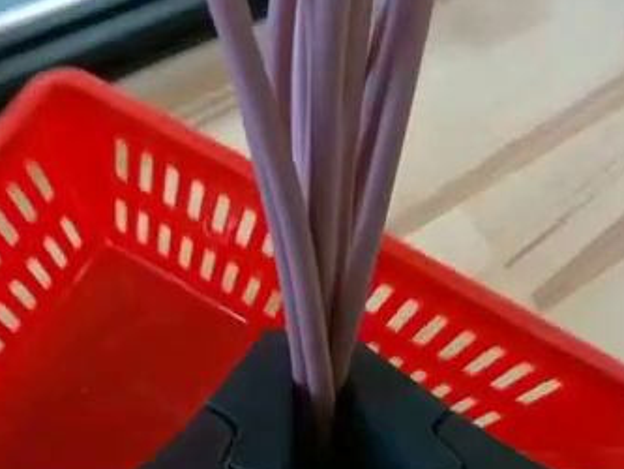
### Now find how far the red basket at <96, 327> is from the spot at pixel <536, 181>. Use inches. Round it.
6 in

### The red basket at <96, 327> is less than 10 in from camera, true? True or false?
True

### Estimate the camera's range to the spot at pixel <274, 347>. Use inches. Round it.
4 in

